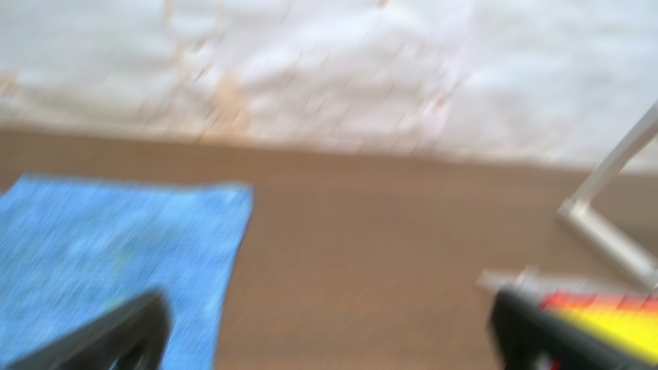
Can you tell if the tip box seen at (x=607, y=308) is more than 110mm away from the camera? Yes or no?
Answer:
yes
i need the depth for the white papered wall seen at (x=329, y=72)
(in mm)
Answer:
557mm
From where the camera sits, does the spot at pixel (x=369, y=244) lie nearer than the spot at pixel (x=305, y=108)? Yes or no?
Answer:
yes
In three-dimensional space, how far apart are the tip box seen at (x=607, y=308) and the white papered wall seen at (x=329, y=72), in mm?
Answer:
464mm
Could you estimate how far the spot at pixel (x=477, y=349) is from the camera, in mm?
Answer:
280mm
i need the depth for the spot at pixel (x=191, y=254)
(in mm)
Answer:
339mm
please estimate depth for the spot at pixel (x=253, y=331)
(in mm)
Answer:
274mm
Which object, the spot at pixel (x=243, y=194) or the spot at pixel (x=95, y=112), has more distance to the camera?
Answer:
the spot at pixel (x=95, y=112)
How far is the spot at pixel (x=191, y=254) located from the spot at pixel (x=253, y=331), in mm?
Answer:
112mm
